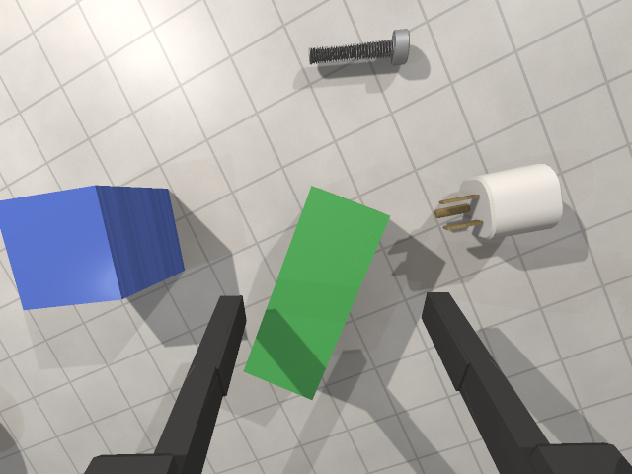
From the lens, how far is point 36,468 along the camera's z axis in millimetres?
215

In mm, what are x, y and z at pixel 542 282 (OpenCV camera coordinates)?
(128, 26, 160)

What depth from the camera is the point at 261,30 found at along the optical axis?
156 mm

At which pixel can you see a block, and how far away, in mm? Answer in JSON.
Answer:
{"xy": [315, 291], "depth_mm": 134}

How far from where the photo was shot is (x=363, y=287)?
17.1 cm

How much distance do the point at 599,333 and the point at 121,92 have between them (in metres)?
0.310

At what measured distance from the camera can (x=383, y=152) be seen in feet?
0.520

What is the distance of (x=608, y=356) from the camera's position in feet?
0.532

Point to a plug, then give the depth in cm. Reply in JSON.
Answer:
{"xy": [508, 202], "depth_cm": 12.3}

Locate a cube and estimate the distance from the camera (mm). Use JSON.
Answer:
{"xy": [89, 244], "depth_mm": 127}

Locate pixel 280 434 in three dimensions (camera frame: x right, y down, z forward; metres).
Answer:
(-0.024, 0.132, 0.190)

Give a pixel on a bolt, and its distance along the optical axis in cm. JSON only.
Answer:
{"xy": [367, 50], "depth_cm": 14.3}

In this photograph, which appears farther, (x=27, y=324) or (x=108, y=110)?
(x=27, y=324)

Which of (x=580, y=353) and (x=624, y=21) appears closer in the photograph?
(x=624, y=21)

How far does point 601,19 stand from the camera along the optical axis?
0.459 ft

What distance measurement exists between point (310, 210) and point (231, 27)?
117 millimetres

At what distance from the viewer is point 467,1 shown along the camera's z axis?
0.144 m

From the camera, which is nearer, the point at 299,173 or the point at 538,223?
the point at 538,223

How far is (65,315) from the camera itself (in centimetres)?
19.4

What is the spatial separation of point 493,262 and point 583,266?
0.155ft

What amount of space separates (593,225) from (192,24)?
0.248 meters
